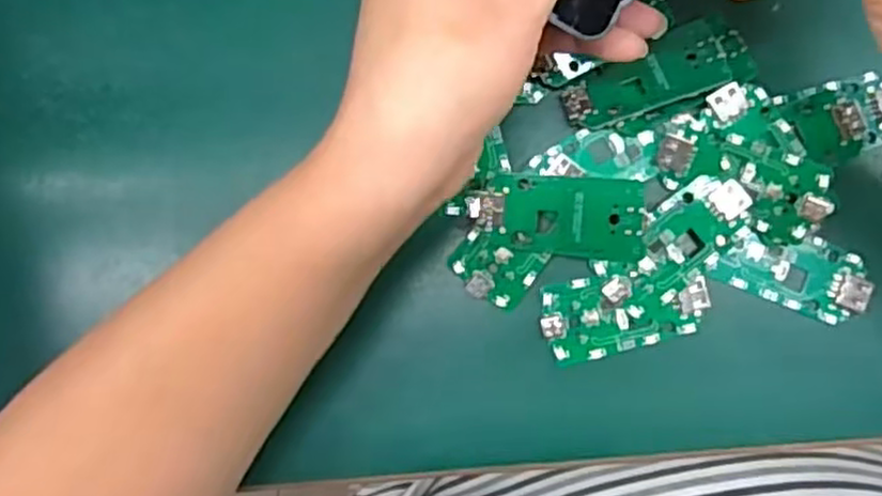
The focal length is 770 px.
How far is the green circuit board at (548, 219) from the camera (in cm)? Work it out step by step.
Edges: (477, 209), (644, 222)
Physical size ≈ 6.4 cm
Size in pixels = √((644 − 477)² + (222 − 209)²) = 168 px
Depth = focal length × physical size ÷ size in pixels = 770 × 6.4 ÷ 168 = 29.3 cm
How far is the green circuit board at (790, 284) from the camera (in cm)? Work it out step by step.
Edges: (718, 255), (866, 311)
Physical size ≈ 6.1 cm
Size in pixels = √((866 − 718)² + (311 − 255)²) = 158 px
Depth = focal length × physical size ÷ size in pixels = 770 × 6.1 ÷ 158 = 29.7 cm
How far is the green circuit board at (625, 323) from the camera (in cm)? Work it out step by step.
Edges: (539, 327), (709, 302)
Physical size ≈ 6.7 cm
Size in pixels = √((709 − 539)² + (327 − 302)²) = 172 px
Depth = focal length × physical size ÷ size in pixels = 770 × 6.7 ÷ 172 = 30.0 cm
